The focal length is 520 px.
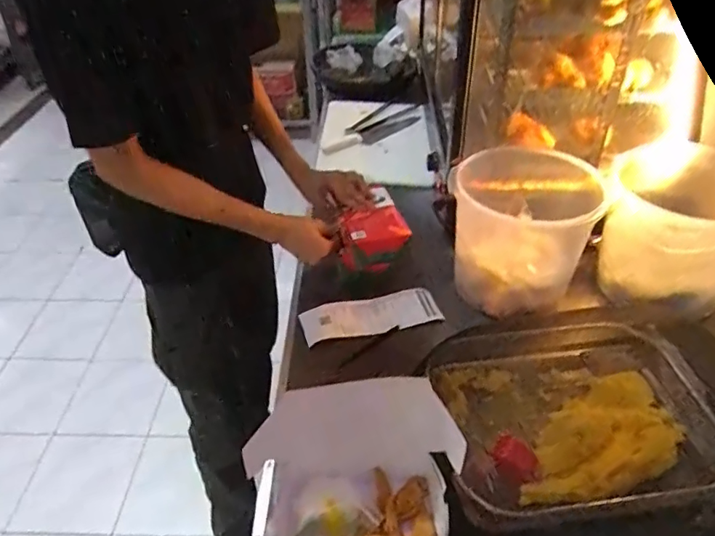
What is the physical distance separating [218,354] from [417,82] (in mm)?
900

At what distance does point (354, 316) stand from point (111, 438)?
121.9 centimetres

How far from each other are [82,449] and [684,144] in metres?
1.833

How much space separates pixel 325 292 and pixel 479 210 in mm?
359

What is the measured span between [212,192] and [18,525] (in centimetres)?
126.8

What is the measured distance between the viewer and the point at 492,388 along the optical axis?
797mm

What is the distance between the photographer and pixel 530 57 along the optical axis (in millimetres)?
849

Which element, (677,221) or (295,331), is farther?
(295,331)

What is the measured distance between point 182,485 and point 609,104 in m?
1.484

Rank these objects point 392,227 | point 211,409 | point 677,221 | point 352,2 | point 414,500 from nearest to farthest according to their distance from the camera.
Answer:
1. point 414,500
2. point 677,221
3. point 392,227
4. point 211,409
5. point 352,2

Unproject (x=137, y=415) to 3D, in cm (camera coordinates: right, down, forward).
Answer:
(-73.7, 49.6, 175.2)

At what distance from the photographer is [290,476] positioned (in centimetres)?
66.9

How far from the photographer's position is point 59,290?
219.9cm

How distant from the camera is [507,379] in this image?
2.660 feet

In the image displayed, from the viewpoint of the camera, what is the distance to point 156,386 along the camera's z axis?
1801mm

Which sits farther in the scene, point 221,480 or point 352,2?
point 352,2

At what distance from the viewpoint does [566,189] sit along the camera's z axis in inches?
39.20

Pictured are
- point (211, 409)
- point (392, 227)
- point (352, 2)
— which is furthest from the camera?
point (352, 2)

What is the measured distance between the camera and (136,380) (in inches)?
73.00

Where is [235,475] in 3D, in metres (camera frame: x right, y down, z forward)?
(-0.280, 0.477, 1.200)

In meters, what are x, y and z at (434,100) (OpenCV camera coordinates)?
(0.185, -0.405, 1.263)

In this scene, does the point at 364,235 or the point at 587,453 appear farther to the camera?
the point at 364,235

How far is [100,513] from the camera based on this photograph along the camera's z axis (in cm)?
150.4
